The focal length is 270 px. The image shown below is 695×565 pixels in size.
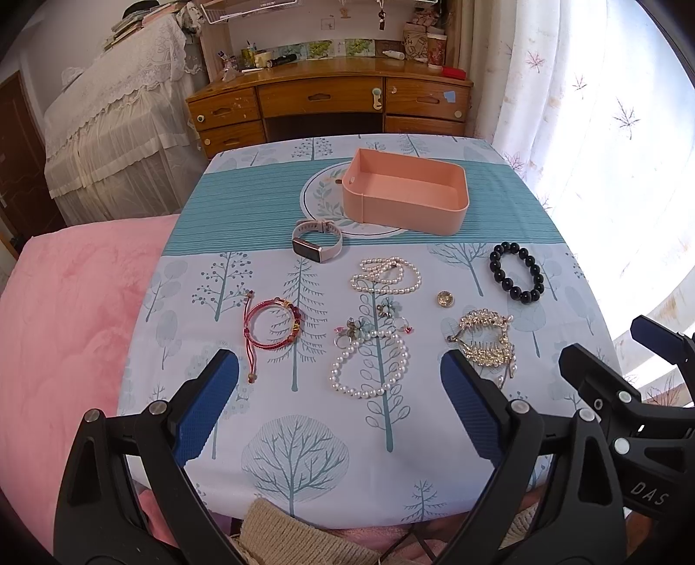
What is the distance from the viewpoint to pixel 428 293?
29.8 centimetres

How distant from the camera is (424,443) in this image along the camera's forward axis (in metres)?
0.201

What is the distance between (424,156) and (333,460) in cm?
52.4

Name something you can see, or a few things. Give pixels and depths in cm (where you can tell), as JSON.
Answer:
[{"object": "pearl necklace", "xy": [386, 276]}, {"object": "wooden desk", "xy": [329, 100], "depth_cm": 88.2}, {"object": "pink-strap watch", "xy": [316, 241]}, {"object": "black bead bracelet", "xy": [516, 271]}, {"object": "pink blanket", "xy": [65, 326]}, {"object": "gold ring", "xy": [443, 299]}]

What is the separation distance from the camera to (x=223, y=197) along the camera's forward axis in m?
0.439

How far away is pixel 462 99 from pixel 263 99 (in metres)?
0.793

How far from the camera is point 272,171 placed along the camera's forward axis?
476 millimetres

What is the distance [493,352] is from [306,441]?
8.18 inches

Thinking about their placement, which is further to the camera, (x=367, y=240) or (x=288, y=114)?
(x=288, y=114)

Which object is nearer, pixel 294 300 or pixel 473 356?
pixel 473 356

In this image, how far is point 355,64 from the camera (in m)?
0.903

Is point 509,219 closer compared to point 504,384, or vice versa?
point 504,384

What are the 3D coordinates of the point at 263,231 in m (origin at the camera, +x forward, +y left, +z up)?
(0.375, 0.112, 0.061)

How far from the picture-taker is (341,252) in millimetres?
342

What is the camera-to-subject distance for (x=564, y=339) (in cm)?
24.0

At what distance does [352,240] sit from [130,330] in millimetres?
492

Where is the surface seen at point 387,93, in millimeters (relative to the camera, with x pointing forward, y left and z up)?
(835, -176, 681)

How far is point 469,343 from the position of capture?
0.841 feet
